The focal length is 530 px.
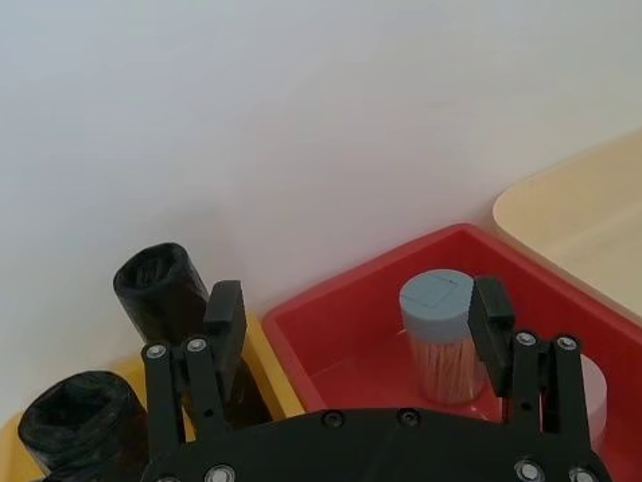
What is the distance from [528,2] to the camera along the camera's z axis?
0.383m

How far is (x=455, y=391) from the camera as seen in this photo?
0.351 m

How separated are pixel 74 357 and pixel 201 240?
117 mm

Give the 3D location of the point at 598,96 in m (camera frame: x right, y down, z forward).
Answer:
(0.238, -0.124, 0.445)

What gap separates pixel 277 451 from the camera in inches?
4.47

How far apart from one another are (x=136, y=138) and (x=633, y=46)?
40.5 cm

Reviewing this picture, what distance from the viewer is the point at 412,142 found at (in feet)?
1.288

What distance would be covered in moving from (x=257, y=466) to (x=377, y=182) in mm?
301

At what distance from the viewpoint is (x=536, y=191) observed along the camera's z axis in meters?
0.454

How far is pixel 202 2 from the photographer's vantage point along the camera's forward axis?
30.2 cm

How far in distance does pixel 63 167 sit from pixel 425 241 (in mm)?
262

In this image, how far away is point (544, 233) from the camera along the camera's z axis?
1.511ft

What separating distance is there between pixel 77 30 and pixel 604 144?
43.2 centimetres

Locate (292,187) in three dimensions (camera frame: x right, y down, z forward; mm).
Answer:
(-19, -36, 367)

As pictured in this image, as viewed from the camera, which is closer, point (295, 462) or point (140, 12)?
point (295, 462)

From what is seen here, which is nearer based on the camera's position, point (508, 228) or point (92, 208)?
point (92, 208)

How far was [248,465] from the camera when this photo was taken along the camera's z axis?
4.37 inches

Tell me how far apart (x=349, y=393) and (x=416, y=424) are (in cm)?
28.7

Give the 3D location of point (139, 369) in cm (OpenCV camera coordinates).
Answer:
(-12.2, 8.7, 36.0)

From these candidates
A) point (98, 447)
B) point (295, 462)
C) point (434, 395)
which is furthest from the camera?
point (434, 395)

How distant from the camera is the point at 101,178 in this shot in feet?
1.038

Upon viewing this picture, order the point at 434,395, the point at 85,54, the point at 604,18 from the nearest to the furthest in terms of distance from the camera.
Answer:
the point at 85,54, the point at 434,395, the point at 604,18

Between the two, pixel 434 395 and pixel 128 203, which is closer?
pixel 128 203
